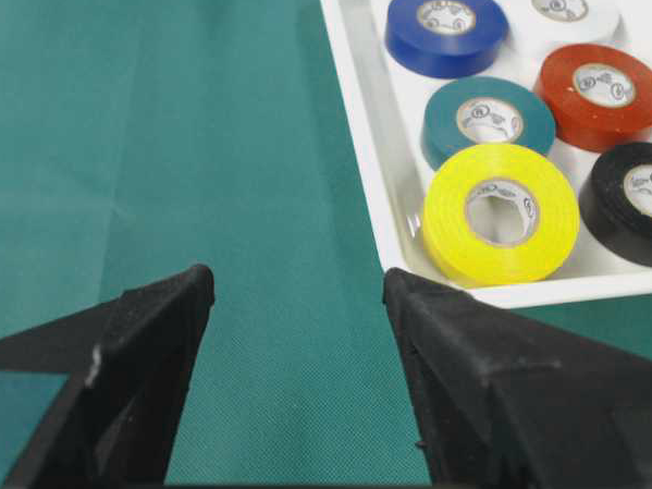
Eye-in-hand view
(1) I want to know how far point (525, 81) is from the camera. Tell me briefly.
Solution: About 44.2 centimeters from the camera.
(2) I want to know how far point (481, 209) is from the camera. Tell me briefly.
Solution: About 36.6 centimeters from the camera.
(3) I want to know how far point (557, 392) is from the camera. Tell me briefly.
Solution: About 8.4 centimeters from the camera.
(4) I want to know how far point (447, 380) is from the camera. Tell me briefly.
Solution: About 11.0 centimeters from the camera.
